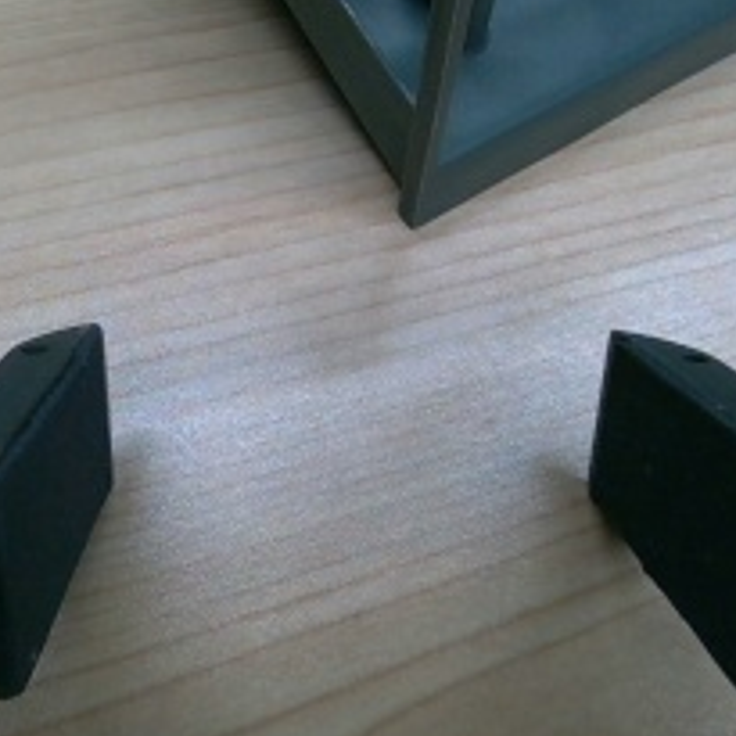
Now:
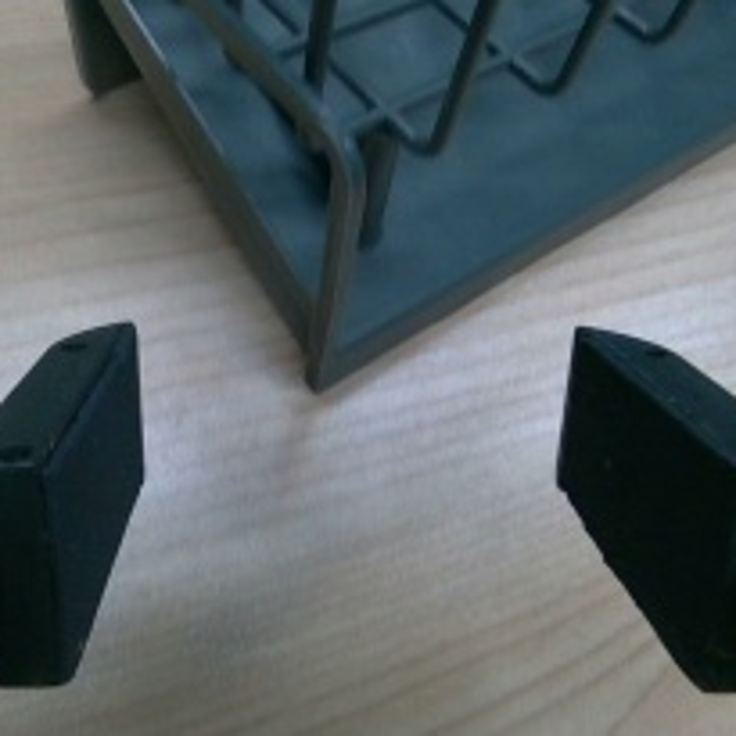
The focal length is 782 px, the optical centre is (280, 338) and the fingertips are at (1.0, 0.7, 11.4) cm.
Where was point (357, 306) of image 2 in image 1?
[461, 122]
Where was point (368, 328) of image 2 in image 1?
[475, 144]
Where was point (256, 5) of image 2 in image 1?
out of view
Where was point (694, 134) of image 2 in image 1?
out of view
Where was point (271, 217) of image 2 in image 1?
[363, 14]
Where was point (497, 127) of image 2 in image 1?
out of view
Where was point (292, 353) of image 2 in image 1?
[384, 187]
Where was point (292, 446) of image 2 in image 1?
[386, 285]
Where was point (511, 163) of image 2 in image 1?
out of view
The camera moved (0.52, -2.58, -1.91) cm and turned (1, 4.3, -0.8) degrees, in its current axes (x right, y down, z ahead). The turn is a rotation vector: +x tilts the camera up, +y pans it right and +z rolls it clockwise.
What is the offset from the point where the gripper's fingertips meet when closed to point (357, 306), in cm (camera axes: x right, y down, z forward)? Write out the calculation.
Same point in image 1: (461, 122)
Lens distortion: small
Without the rotation = (461, 122) rotated by (-1, -4.3, 0.8) degrees = (402, 142)
Parallax in y = 142 - 306 = -164 px
Pixels from centre = 142 - 338 = -196 px
Depth = (focal length * move down - pixels from centre * move ahead) / parallax = (782 * (-2.58) - (-196) * (-1.91)) / (-164) = (-2017.56 - 374.36) / (-164) = -2391.92 / (-164) = 14.6 cm
Right of the camera = (x - centre x) * depth / focal length = (357 - 280) * 14.6 / 782 = 1.4 cm
Down from the camera = (y - centre y) * depth / focal length = (306 - 338) * 14.6 / 782 = -0.6 cm
Offset = (right, down, depth) - fingertips = (1.4, -0.6, 14.6) - (1.0, 0.7, 11.4) = (0.4, -1.3, 3.2) cm
Between the fingers? no
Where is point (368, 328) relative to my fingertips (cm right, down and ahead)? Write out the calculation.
Same point in image 1: (475, 144)
Lens distortion: small
Without the rotation = (475, 144) rotated by (-1, -4.3, 0.8) degrees = (416, 164)
Parallax in y = 164 - 328 = -164 px
Pixels from centre = 164 - 338 = -174 px
Depth = (focal length * move down - pixels from centre * move ahead) / parallax = (782 * (-2.58) - (-174) * (-1.91)) / (-164) = (-2017.56 - 332.34) / (-164) = -2349.9 / (-164) = 14.3 cm
Right of the camera = (x - centre x) * depth / focal length = (368 - 280) * 14.3 / 782 = 1.6 cm
Down from the camera = (y - centre y) * depth / focal length = (328 - 338) * 14.3 / 782 = -0.2 cm
Offset = (right, down, depth) - fingertips = (1.6, -0.2, 14.3) - (1.0, 0.7, 11.4) = (0.6, -0.9, 2.9) cm
Between the fingers? no
